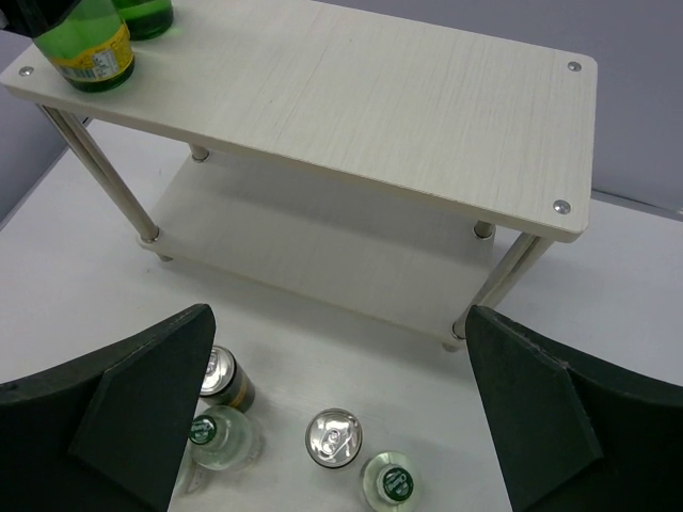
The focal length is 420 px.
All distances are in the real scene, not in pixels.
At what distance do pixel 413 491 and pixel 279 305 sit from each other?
1.076ft

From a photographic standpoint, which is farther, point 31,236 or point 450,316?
point 31,236

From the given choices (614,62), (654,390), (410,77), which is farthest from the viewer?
(614,62)

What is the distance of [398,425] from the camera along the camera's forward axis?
0.552 m

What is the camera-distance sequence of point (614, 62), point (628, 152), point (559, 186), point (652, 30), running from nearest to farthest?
point (559, 186), point (652, 30), point (614, 62), point (628, 152)

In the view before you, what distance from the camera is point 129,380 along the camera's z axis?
9.2cm

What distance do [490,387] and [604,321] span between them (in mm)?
612

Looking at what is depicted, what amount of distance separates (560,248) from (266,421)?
528mm

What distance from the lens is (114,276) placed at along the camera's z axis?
65.3 centimetres

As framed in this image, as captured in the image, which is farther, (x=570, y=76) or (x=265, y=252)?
(x=265, y=252)

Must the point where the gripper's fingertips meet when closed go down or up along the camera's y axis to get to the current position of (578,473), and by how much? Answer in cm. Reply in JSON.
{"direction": "down", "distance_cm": 2.0}

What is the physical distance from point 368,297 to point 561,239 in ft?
0.999

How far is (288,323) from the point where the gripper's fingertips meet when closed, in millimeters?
482

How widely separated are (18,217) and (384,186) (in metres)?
0.699

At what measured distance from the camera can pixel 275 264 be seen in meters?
0.594

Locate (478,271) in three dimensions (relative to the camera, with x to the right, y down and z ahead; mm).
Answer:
(197, 24, 587)

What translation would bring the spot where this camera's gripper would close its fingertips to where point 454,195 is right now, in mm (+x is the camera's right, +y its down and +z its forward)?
(83, -63, 152)

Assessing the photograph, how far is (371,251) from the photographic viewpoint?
1.977ft

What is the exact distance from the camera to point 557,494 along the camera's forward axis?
0.280ft

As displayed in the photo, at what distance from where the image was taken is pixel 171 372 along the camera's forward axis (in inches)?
4.48

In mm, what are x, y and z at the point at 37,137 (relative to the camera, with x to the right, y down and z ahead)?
(-556, -218, 771)

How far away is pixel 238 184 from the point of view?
0.658 m

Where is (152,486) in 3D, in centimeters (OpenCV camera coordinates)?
(-4.6, 5.8, 10.3)

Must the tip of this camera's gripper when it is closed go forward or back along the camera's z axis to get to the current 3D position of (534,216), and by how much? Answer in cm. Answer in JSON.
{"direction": "forward", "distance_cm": 14.5}

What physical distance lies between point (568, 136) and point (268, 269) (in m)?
0.400

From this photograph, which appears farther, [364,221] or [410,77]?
[364,221]

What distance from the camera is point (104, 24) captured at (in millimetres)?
314
